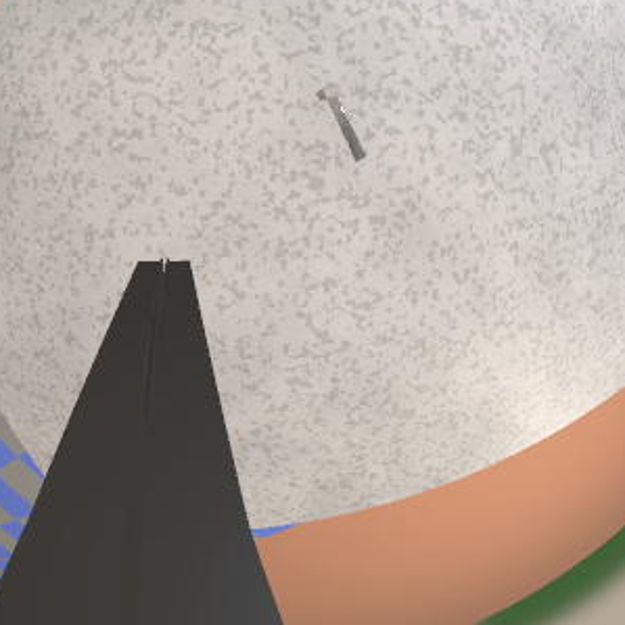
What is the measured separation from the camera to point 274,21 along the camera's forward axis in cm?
13.2

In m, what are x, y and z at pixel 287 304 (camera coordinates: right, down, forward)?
(-0.012, -0.004, 0.188)

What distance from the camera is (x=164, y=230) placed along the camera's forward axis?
167 mm

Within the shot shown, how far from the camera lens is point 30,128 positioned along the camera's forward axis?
137 mm

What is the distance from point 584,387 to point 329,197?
243mm

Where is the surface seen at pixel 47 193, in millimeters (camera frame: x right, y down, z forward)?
(-132, -55, 153)

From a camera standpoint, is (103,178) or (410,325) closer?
(103,178)

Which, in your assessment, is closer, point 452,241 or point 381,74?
point 381,74

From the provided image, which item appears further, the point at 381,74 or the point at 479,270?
the point at 479,270

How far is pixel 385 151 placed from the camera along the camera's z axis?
16.2 cm

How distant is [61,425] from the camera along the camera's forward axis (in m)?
0.22

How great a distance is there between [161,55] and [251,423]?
200 millimetres

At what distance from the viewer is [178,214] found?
0.16 m

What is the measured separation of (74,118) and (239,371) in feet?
0.51

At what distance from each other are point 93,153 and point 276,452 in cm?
19.9

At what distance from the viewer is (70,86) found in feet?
0.43

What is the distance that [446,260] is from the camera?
187 millimetres
